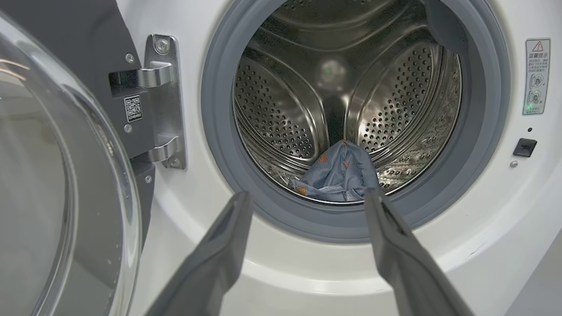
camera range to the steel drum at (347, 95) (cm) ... 61.7
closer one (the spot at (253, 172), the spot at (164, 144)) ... spot at (164, 144)
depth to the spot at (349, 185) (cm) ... 48.2
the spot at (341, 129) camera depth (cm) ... 65.3
